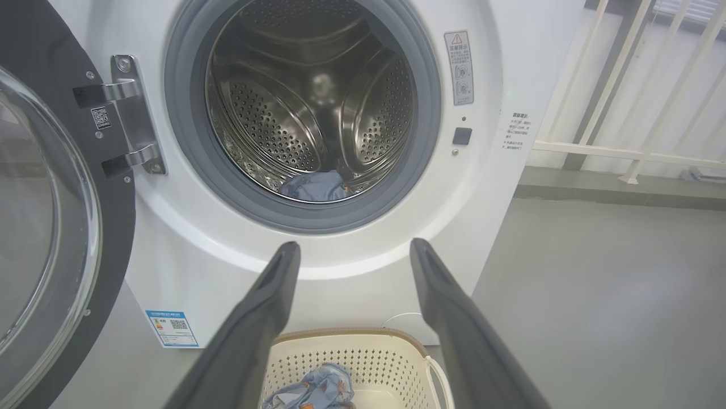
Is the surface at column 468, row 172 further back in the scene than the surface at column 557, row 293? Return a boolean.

False

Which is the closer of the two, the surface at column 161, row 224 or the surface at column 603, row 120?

The surface at column 161, row 224.

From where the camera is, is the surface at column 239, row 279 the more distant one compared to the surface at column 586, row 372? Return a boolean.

False

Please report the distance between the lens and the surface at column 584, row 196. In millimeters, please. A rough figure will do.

1259mm.

